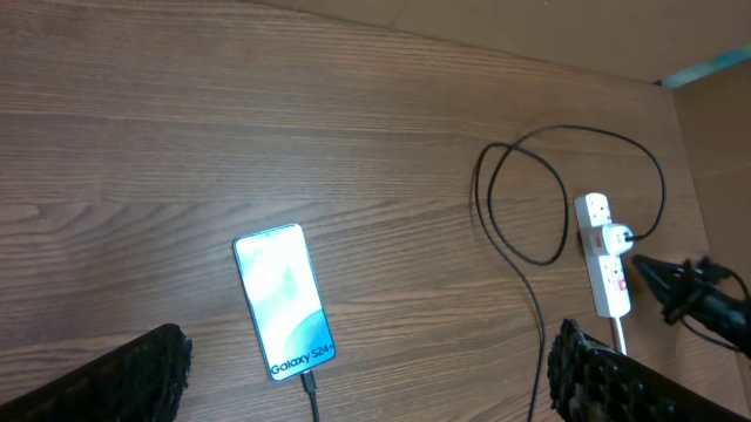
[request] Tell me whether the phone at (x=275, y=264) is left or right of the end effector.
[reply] Left
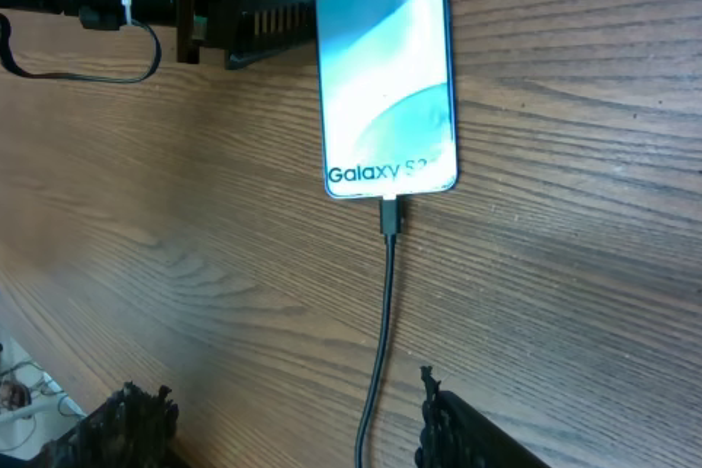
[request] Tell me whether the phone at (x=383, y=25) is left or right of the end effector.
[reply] Right
